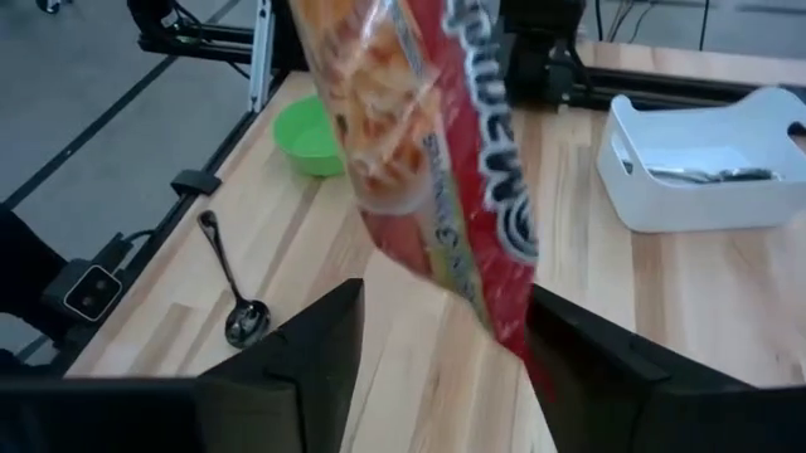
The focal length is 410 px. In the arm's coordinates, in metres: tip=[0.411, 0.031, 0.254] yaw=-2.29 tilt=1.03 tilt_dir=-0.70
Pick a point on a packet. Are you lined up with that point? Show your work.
Packet: at (398, 52)
Where the gripper would land if lowered straight down: (443, 298)
Gap right in the picture ≈ -0.010 m
Gap up in the picture ≈ 0.017 m
Picture right, in the arm's axes = (cos(yaw), sin(yaw)) = (cos(-2.29), sin(-2.29)) = (-0.659, -0.752)
Picture up, in the arm's axes = (-sin(yaw), cos(yaw)) = (0.752, -0.659)
Move = gap right × picture right + gap up × picture up = -0.010 × (-0.659, -0.752) + 0.017 × (0.752, -0.659) = (0.019, -0.004) m
Goal = tip + move = (0.411, 0.031) + (0.019, -0.004) = (0.430, 0.027) m
Length of the move = √(0.019² + (-0.004)²) = 0.019 m
Lined up (within 0.02 m)? 0.019 < 0.02, so yes
